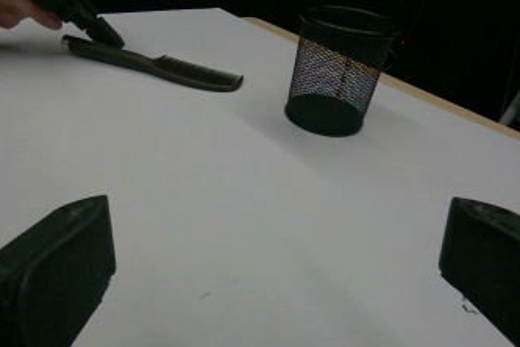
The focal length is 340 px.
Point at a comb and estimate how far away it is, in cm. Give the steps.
Pixel: (185, 74)
Opposite edges: (61, 39), (238, 87)
Span in pixels = sqrt((238 - 61)**2 + (87 - 39)**2) = 183 px
True span ~ 22.5 cm
Depth = focal length * true span / span in pixels = 340 * 22.5 / 183 = 41.8 cm
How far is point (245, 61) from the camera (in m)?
0.463
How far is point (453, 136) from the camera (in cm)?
35.4
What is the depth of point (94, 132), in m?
0.291
